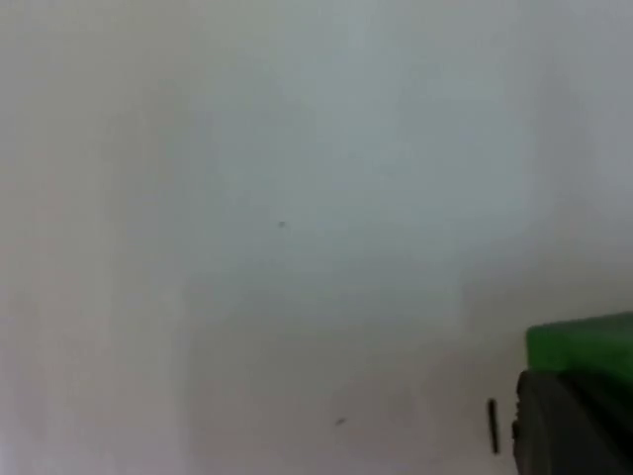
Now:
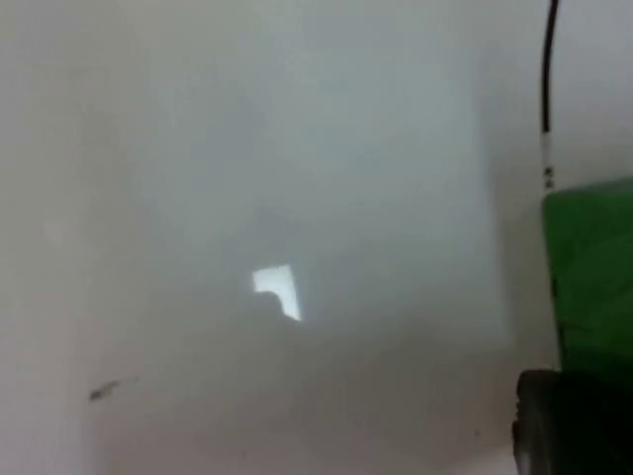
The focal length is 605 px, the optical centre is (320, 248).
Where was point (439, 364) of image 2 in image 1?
out of view
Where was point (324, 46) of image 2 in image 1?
out of view
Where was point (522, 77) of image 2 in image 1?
out of view
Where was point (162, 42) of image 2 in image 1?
out of view
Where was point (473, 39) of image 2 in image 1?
out of view
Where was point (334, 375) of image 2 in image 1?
out of view
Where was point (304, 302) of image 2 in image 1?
out of view
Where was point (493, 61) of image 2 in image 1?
out of view
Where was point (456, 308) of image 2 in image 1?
out of view
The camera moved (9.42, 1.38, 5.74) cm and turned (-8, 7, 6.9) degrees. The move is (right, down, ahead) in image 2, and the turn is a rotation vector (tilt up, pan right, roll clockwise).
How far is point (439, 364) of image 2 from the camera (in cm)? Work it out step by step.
In image 1: out of view, so can't triangulate
Depth by eye ≈ 12.9 cm
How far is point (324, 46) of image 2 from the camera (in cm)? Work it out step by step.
In image 1: out of view, so can't triangulate
Depth by eye ≈ 11.9 cm
